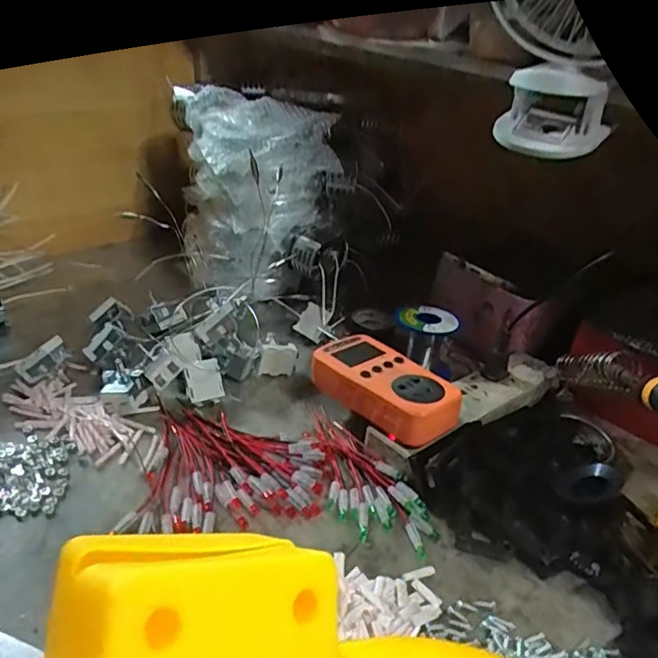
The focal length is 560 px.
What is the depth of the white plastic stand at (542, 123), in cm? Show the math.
Endpoints: (492, 129), (611, 129)
Physical span: about 8.8 cm
Apparent span = 611 - 492 = 119 px
Depth = focal length * physical span / apparent span = 560 * 8.8 / 119 = 41.4 cm
